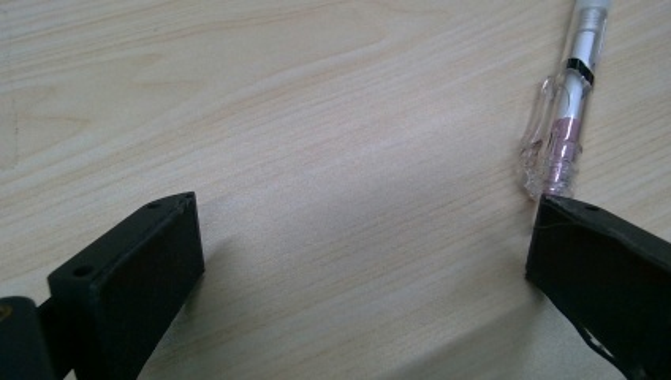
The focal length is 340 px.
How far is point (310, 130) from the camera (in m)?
0.119
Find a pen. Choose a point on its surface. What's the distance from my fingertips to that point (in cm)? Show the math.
Where the fingertips would meet: at (364, 212), depth ~ 11.4 cm
Pen: at (567, 102), depth ~ 11.1 cm
Forward = object depth - fingertip depth = 11.1 - 11.4 = -0.3 cm
Right of the fingertips ~ 6.6 cm
Down from the fingertips ~ -3.6 cm
Total distance = sqrt(forward**2 + right**2 + down**2) = sqrt((-0.3)**2 + 6.6**2 + (-3.6)**2) = 7.5 cm
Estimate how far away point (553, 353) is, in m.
0.088
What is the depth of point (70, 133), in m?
0.120
